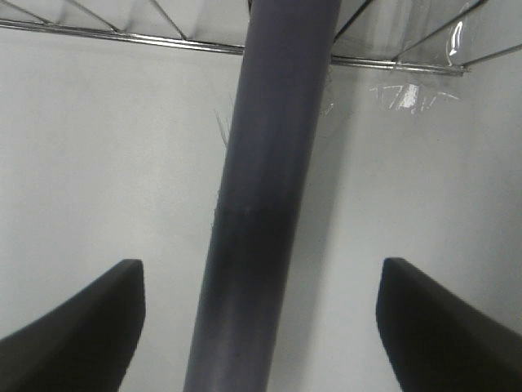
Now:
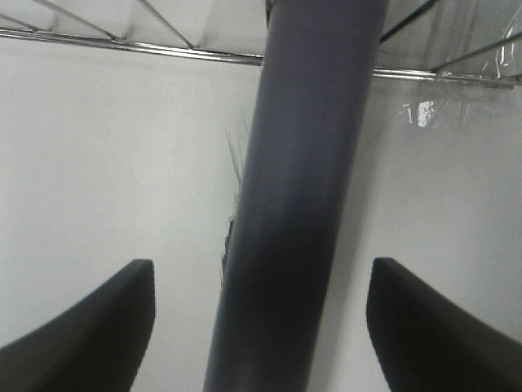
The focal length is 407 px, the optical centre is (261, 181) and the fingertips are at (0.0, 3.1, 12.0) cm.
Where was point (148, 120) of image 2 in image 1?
[145, 105]
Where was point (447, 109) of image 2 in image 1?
[407, 94]
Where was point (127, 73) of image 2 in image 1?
[127, 62]
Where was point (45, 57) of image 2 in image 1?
[53, 47]
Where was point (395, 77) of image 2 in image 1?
[362, 65]
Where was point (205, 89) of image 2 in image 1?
[197, 77]
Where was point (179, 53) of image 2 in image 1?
[173, 44]
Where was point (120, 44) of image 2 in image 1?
[121, 35]
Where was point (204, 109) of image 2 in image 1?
[195, 94]
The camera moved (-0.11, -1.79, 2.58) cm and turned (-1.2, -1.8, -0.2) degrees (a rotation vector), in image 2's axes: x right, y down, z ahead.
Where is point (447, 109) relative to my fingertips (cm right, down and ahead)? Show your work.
In image 1: (407, 94)
Lens distortion: small
Without the rotation = (407, 94) rotated by (1.2, 1.8, 0.2) degrees = (423, 84)
Disparity in y = 84 − 109 = -25 px
Pixels from centre = 84 − 181 = -97 px
Depth = (focal length × move down − pixels from centre × move ahead) / disparity = (407 × (-1.79) − (-97) × 2.58) / (-25) = (-728.53 − (-250.26)) / (-25) = -478.27 / (-25) = 19.1 cm
Right of the camera = (x − centre x) × depth / focal length = (447 − 261) × 19.1 / 407 = 8.7 cm
Down from the camera = (y − centre y) × depth / focal length = (109 − 181) × 19.1 / 407 = -3.4 cm
Offset = (right, down, depth) − fingertips = (8.7, -3.4, 19.1) − (0.0, 3.1, 12.0) = (8.7, -6.5, 7.1) cm
Would closing now pinch that exact spot? no
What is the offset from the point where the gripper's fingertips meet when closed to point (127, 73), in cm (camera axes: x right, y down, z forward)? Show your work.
In image 1: (127, 62)
Lens distortion: small
Without the rotation = (127, 62) rotated by (1.2, 1.8, 0.2) degrees = (141, 53)
Disparity in y = 53 − 73 = -20 px
Pixels from centre = 53 − 181 = -128 px
Depth = (focal length × move down − pixels from centre × move ahead) / disparity = (407 × (-1.79) − (-128) × 2.58) / (-20) = (-728.53 − (-330.24)) / (-20) = -398.29 / (-20) = 19.9 cm
Right of the camera = (x − centre x) × depth / focal length = (127 − 261) × 19.9 / 407 = -6.6 cm
Down from the camera = (y − centre y) × depth / focal length = (73 − 181) × 19.9 / 407 = -5.3 cm
Offset = (right, down, depth) − fingertips = (-6.6, -5.3, 19.9) − (0.0, 3.1, 12.0) = (-6.6, -8.4, 7.9) cm
Would closing now pinch that exact spot? no
